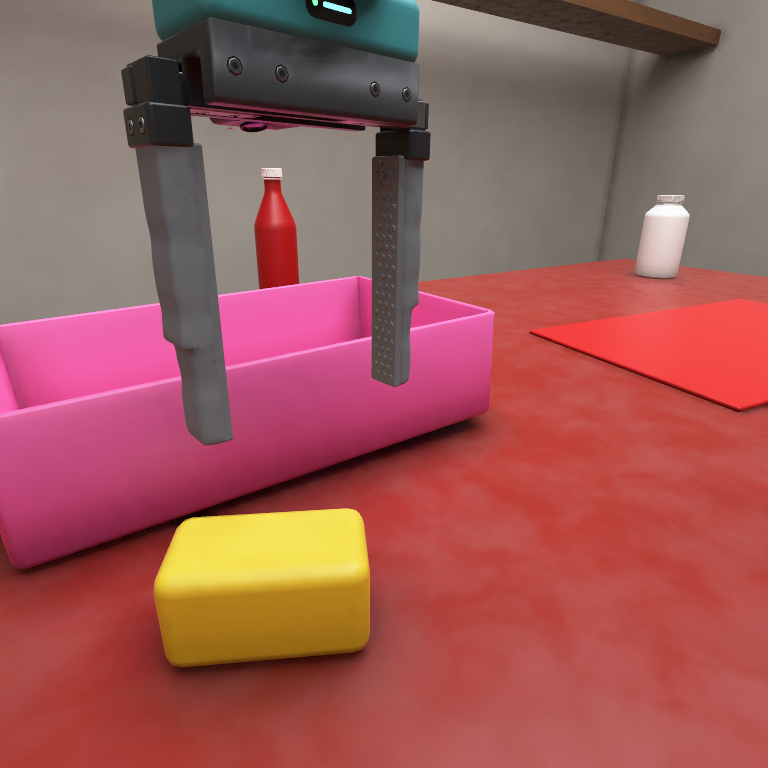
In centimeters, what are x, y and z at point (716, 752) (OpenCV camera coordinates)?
(12.6, 13.9, 19.3)

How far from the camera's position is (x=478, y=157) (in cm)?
200.0

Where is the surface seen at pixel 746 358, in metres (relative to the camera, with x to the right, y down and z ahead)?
(0.433, -0.030, 0.612)

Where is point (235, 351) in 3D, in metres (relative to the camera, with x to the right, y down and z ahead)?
(-0.153, -0.033, 0.527)

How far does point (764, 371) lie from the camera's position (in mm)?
571

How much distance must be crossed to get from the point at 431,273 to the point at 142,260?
1060 mm

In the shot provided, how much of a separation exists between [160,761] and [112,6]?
1.619 metres

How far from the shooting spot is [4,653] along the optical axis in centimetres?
23.1

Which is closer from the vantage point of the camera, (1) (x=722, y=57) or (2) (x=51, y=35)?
(2) (x=51, y=35)

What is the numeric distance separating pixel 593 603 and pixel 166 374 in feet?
1.354

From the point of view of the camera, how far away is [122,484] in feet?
0.951

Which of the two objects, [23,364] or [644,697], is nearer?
[644,697]

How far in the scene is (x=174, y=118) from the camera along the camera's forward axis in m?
0.145

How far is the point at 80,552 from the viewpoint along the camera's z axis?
29.5 centimetres

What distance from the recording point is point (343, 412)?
0.360 metres

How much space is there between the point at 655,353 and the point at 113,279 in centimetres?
138.8

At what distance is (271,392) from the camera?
324 millimetres

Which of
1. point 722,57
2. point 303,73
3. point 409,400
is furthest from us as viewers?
point 722,57

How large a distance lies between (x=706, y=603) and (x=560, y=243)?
7.804ft

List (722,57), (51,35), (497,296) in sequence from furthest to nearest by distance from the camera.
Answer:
1. (722,57)
2. (51,35)
3. (497,296)

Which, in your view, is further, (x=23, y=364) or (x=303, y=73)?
(x=23, y=364)

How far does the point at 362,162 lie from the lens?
1.742 m

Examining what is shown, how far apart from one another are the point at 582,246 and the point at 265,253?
82.46 inches
